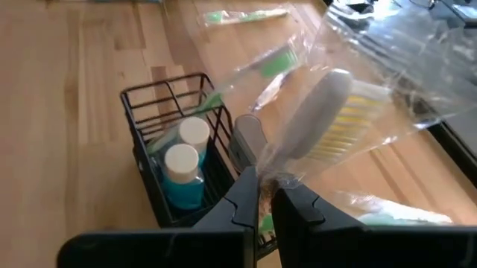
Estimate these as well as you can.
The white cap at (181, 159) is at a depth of 165mm.
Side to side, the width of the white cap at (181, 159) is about 21mm.
